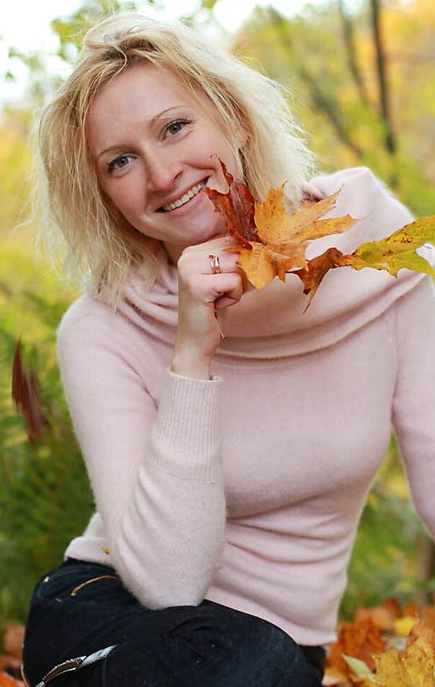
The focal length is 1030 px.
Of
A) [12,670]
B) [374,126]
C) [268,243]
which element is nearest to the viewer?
[268,243]

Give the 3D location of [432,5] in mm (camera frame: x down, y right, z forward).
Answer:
(-3523, 2243, 11023)

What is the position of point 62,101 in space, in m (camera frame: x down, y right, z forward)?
(-0.48, -0.31, 2.04)

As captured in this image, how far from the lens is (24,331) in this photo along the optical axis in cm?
435

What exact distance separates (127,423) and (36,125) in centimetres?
67

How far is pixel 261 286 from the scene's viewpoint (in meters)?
1.61

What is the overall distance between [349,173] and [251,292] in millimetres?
369

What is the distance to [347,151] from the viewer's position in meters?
8.14

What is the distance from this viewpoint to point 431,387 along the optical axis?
2.08 metres

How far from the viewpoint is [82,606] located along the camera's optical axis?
178 centimetres

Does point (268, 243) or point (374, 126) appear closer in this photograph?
point (268, 243)

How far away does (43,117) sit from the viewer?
210 cm

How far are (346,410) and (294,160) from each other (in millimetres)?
529

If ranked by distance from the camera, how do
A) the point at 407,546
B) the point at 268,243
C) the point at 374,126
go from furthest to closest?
the point at 374,126 > the point at 407,546 > the point at 268,243

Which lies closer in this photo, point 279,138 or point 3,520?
point 279,138

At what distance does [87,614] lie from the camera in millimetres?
1749

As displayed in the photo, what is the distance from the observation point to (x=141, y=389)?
6.74 feet

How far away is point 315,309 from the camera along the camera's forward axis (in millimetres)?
1993

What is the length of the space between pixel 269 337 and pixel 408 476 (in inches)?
15.8

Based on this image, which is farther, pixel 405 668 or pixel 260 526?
pixel 260 526

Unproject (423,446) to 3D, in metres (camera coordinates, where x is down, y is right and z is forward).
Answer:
(0.21, 0.41, 2.07)

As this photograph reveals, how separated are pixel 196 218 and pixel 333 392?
441 millimetres

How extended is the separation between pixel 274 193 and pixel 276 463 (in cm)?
61
